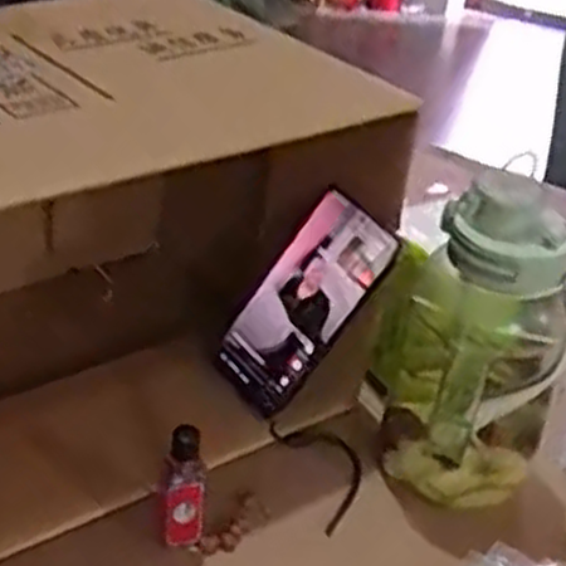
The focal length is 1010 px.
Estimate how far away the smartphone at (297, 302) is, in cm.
71.7
